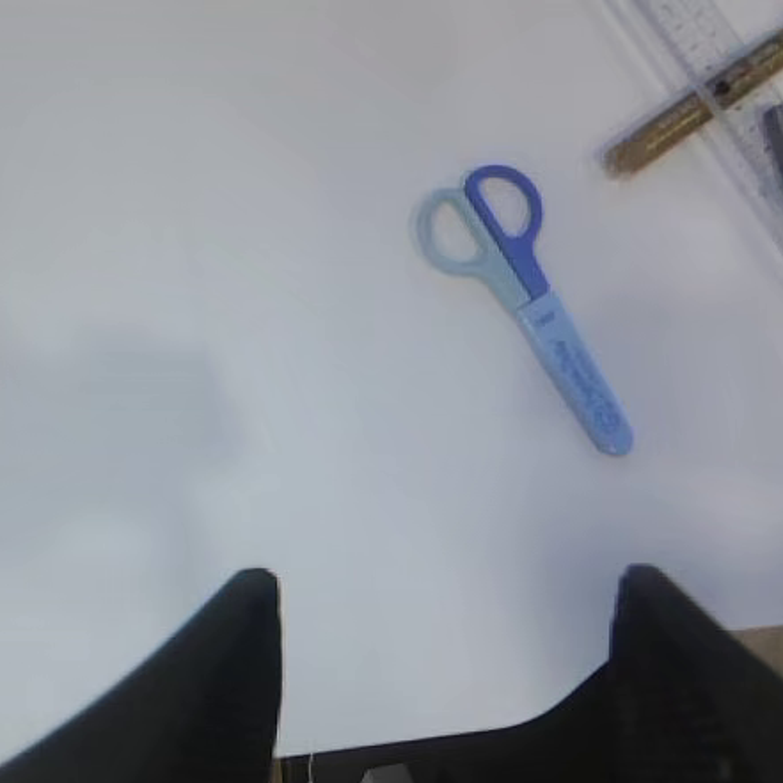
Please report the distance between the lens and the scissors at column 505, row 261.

Roughly 33.5 cm

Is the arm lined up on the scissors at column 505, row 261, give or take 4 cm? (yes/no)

Yes

